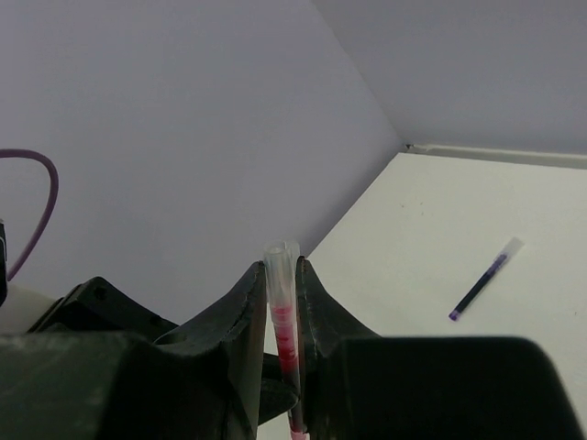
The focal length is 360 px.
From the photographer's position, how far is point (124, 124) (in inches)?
22.85

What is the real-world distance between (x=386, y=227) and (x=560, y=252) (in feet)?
0.903

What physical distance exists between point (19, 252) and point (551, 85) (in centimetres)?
80.6

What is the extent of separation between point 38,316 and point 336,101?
2.145 ft

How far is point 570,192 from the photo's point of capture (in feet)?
1.579

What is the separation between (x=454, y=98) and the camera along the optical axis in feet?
1.994

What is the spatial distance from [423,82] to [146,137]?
1.589 feet

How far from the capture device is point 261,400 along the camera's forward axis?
0.579 ft

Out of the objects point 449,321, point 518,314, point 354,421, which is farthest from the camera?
point 449,321

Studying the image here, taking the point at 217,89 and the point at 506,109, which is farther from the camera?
the point at 217,89

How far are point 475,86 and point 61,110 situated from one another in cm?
63.2

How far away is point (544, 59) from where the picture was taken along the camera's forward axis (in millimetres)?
445

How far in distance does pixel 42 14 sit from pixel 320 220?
573 millimetres

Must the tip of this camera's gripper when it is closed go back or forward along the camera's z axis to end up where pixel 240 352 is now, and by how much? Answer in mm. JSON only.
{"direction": "back", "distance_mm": 75}

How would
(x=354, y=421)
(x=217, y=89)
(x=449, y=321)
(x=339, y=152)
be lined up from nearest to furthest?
(x=354, y=421)
(x=449, y=321)
(x=217, y=89)
(x=339, y=152)

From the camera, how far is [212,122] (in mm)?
637

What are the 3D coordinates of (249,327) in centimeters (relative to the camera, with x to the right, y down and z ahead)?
(-1.1, 2.5, 8.5)

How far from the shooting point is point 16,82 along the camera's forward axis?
0.509 meters

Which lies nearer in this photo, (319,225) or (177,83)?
(177,83)

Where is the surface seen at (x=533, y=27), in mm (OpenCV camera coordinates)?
(282, -231, 424)

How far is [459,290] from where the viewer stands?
1.596 ft

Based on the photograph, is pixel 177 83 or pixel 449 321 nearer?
pixel 449 321

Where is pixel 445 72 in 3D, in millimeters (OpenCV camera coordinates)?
(242, -242, 579)

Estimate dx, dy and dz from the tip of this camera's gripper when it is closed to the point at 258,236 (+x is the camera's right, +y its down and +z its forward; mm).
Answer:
(-70, 9, 584)

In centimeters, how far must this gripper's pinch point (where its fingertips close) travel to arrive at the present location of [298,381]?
6.6

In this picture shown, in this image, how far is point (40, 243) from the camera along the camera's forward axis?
0.576 m

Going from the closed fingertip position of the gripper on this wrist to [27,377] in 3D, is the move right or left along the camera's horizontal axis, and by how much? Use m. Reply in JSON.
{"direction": "left", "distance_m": 0.019}
